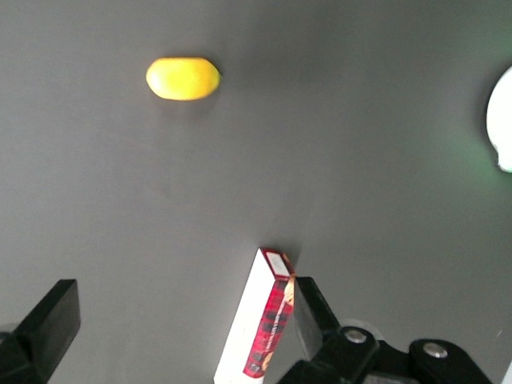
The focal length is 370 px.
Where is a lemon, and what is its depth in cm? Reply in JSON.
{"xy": [181, 79], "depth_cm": 42.3}
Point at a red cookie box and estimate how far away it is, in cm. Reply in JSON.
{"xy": [264, 328], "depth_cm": 48.8}
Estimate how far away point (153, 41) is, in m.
0.447
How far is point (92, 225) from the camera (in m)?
0.506
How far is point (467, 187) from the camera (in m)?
0.569
